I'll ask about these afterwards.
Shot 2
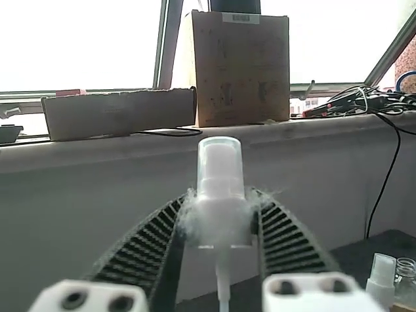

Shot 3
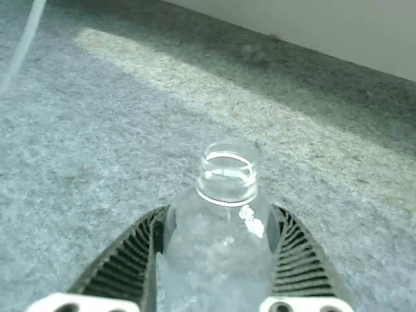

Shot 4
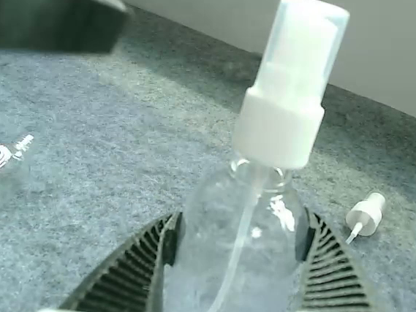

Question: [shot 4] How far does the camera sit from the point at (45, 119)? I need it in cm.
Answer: 32.5 cm

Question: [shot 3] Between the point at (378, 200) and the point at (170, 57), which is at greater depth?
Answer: The point at (170, 57)

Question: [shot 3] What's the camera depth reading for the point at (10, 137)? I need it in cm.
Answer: 26.3 cm

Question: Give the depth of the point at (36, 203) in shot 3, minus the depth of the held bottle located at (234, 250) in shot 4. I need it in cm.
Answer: 11.9 cm

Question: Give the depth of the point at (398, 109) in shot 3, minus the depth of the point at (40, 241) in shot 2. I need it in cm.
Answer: -5.9 cm

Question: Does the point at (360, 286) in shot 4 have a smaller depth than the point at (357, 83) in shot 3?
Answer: Yes

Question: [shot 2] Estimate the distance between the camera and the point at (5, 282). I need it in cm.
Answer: 37.1 cm

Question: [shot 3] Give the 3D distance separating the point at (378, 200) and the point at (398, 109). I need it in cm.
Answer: 15.1 cm

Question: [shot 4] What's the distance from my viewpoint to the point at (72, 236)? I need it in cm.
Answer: 23.2 cm

